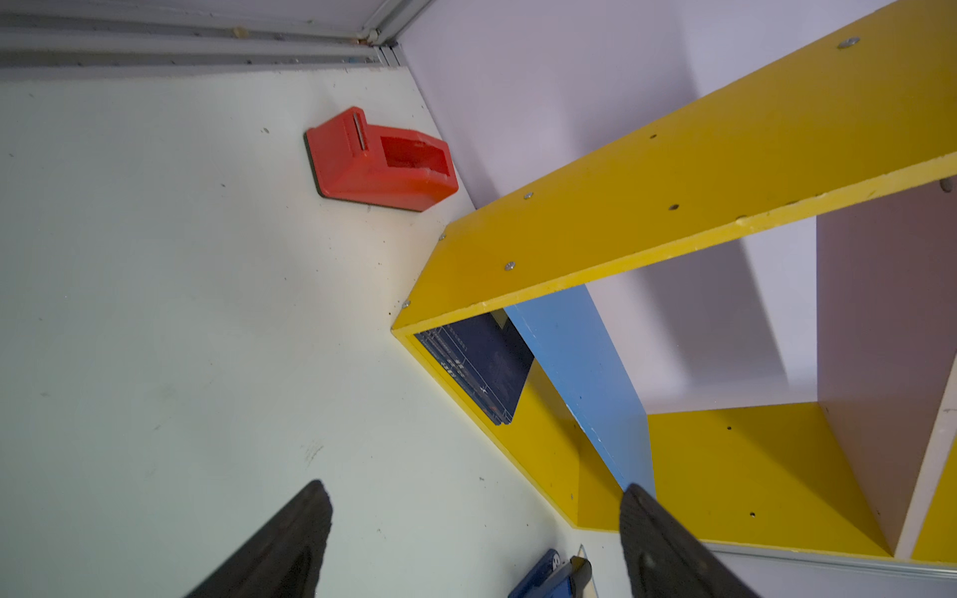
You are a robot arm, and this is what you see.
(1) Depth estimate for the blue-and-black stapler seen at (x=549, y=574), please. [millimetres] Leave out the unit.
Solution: 494
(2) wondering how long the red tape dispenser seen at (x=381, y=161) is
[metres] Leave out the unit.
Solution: 0.158
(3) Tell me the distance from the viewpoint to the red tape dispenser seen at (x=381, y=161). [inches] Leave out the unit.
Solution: 12.7
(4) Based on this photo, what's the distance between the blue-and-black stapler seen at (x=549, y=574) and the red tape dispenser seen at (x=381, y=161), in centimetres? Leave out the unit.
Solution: 56.8
